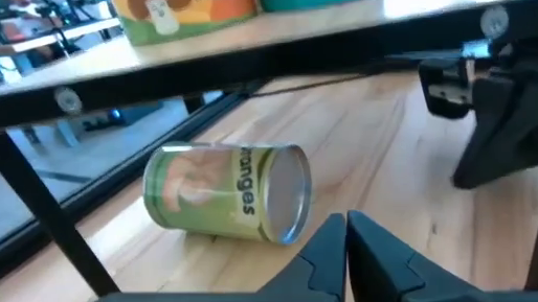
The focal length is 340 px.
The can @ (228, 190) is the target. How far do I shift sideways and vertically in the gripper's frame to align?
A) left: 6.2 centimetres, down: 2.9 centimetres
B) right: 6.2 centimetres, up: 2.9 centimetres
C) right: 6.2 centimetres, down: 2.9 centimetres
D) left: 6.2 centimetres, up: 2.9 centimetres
A
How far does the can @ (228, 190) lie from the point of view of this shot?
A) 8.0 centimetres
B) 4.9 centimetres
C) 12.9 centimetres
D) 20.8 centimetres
D
